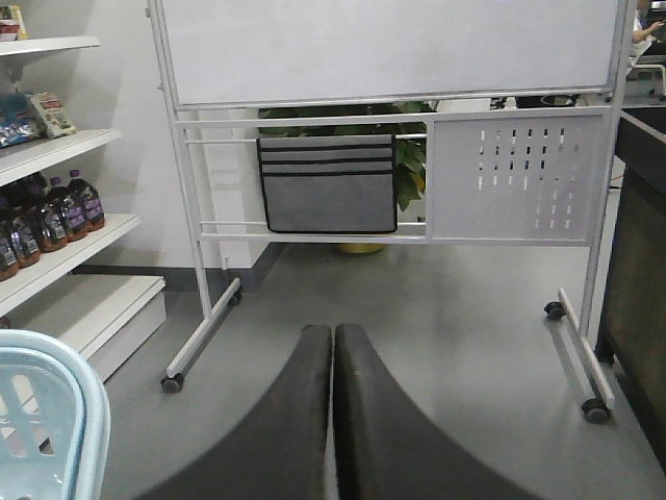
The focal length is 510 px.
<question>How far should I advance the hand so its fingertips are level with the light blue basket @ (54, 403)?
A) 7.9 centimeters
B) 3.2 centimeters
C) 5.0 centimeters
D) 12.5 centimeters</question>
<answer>D) 12.5 centimeters</answer>
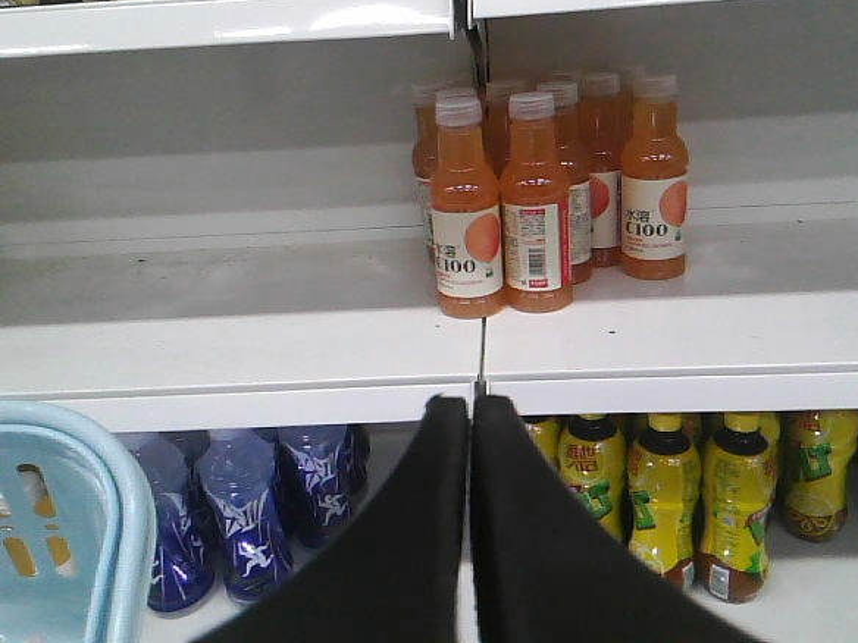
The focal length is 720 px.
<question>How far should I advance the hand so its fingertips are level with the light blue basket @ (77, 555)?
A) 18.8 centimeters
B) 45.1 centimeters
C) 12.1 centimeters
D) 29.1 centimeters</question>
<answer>C) 12.1 centimeters</answer>
